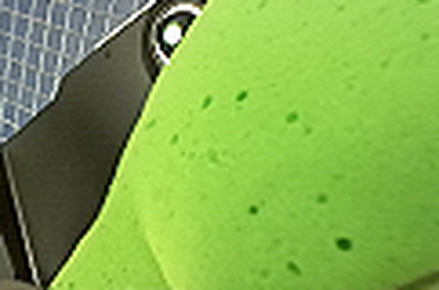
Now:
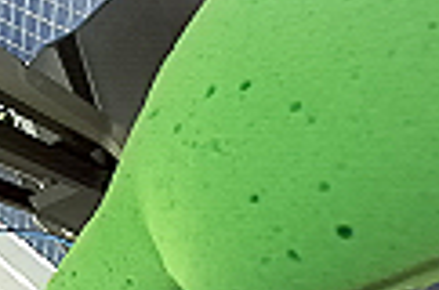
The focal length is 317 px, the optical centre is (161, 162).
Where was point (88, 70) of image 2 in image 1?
[14, 182]
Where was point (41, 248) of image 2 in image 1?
out of view
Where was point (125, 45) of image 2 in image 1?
[48, 161]
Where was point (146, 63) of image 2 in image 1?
[68, 183]
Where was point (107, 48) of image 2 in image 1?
[31, 162]
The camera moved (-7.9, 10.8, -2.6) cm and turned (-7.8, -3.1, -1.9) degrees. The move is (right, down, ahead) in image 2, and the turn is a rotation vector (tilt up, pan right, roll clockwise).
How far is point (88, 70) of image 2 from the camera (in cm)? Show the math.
Match in image 1: (14, 182)
Lens distortion: small
Without the rotation = (14, 182) rotated by (7.8, 3.1, 1.9) degrees = (34, 134)
Parallax in y = 134 − 70 = 64 px
Pixels from centre = 134 − 162 = -28 px
Depth = (focal length × move down − pixels from centre × move ahead) / parallax = (317 × 10.8 − (-28) × (-2.6)) / 64 = (3423.6 − 72.8) / 64 = 3350.8 / 64 = 52.4 cm
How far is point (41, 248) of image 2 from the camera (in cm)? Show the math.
Match in image 1: out of view, so can't triangulate
Estimated depth ≈ 114.0 cm
